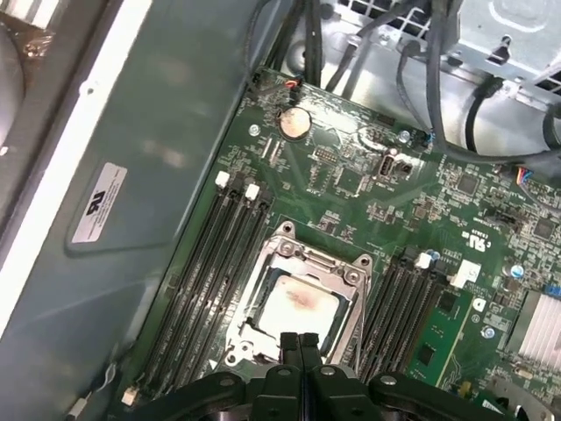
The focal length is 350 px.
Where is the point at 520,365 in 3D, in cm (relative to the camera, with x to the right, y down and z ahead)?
(15.9, 9.9, 22.6)

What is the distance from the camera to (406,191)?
0.763ft

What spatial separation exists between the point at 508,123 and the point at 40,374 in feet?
1.017

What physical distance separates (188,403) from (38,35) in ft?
0.939

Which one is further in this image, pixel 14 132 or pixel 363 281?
pixel 363 281

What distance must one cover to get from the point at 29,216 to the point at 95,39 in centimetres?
4.7

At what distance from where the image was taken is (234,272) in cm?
22.9

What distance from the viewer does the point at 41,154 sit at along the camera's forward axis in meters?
0.085

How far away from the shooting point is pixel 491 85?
237mm

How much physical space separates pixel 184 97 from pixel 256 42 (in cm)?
9.3

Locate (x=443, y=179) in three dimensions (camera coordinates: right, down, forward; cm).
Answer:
(11.1, -2.4, 23.3)

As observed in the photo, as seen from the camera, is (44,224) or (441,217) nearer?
(44,224)

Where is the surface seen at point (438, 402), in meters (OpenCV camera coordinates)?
(0.045, 0.052, 0.096)

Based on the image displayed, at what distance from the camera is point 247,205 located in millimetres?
227

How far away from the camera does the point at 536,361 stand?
22.0 cm

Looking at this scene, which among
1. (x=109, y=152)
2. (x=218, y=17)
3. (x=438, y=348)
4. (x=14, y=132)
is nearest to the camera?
(x=14, y=132)

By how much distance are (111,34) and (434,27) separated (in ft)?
0.489

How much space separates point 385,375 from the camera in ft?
0.359

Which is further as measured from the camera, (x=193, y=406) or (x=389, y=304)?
(x=389, y=304)

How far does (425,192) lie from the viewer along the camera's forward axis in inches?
9.15

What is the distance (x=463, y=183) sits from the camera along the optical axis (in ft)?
0.762

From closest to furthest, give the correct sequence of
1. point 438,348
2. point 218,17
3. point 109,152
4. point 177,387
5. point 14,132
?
point 14,132, point 109,152, point 218,17, point 438,348, point 177,387

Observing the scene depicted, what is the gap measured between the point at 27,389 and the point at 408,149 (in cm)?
23.7
